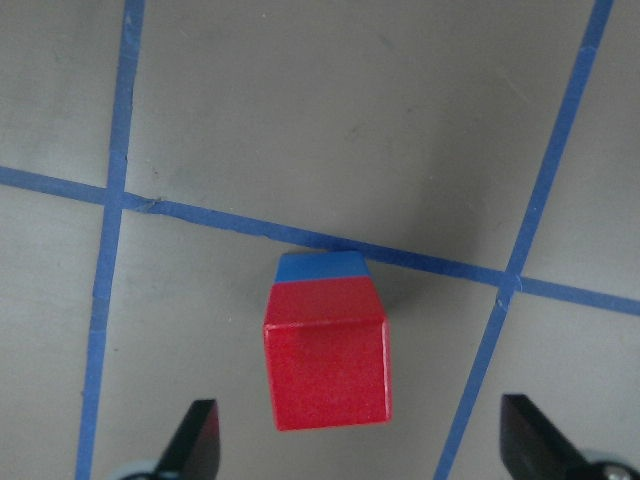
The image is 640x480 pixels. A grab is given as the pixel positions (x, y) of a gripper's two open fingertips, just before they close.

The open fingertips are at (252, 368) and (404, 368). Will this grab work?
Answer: Yes

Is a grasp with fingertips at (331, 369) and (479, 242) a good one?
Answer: No

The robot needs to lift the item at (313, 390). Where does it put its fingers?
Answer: [[248, 348], [403, 334]]

